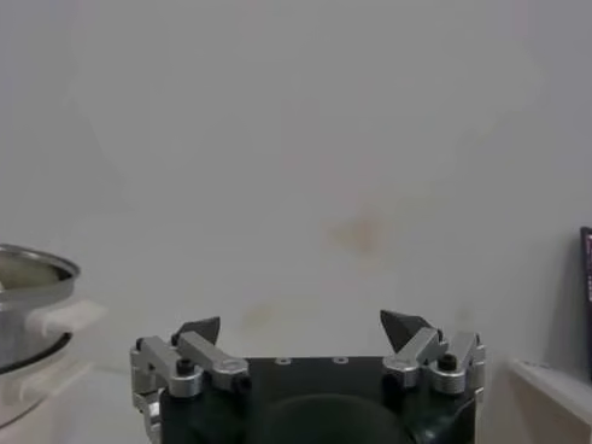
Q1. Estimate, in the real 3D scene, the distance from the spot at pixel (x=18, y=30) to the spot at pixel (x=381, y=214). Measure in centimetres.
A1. 71.9

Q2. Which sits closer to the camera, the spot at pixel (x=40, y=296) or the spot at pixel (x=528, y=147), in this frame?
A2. spot at pixel (x=40, y=296)

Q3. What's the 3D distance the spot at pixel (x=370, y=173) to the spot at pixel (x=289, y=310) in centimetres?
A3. 27.5

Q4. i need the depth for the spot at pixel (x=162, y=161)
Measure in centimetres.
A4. 69.1

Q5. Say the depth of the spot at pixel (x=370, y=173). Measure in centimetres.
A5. 68.7

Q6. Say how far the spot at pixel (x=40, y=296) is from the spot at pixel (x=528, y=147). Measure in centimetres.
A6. 73.8

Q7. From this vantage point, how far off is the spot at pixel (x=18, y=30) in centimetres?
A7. 69.2

